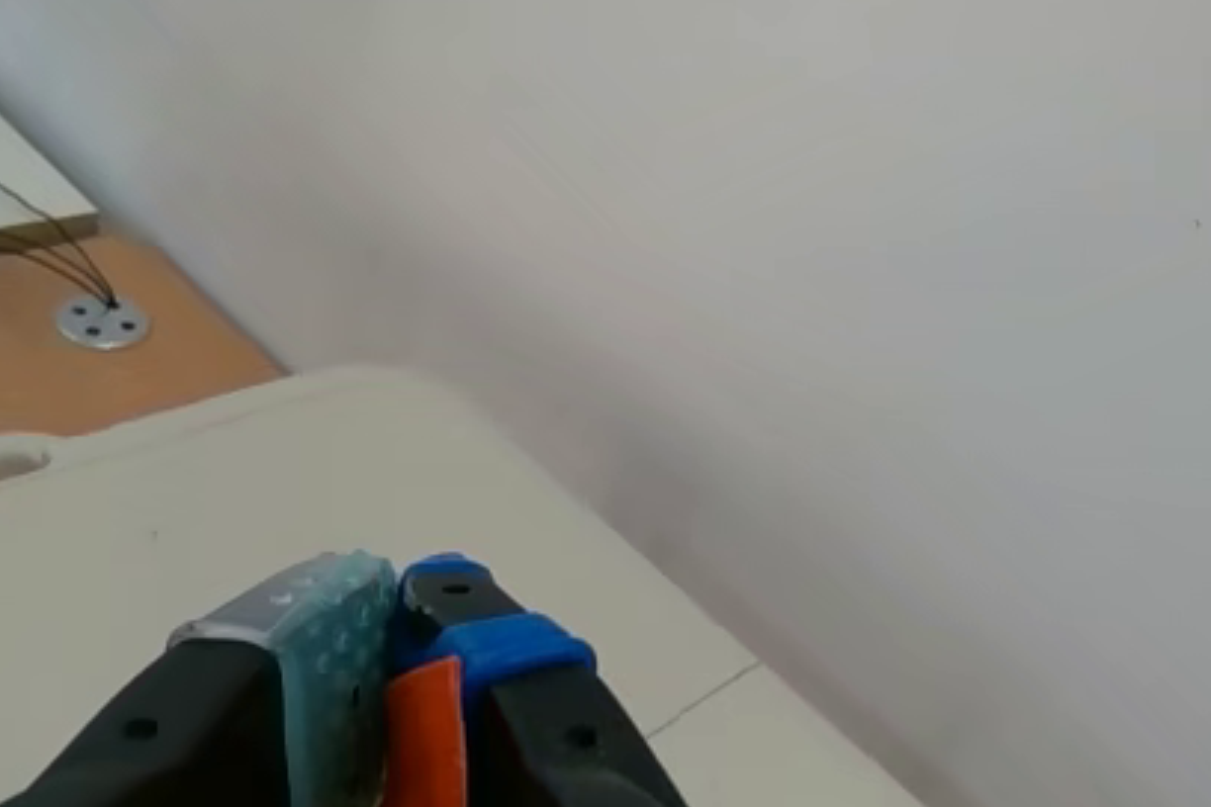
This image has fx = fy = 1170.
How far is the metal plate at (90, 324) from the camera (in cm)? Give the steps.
Real size ≈ 7.2 cm
Edges: (57, 321), (149, 321)
Size in the image = 149 - 57 = 92 px
Depth = focal length · real size / size in the image = 1170 · 7.2 / 92 = 91.6 cm
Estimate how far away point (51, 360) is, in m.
0.91
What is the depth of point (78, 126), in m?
1.06
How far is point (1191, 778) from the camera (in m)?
0.56
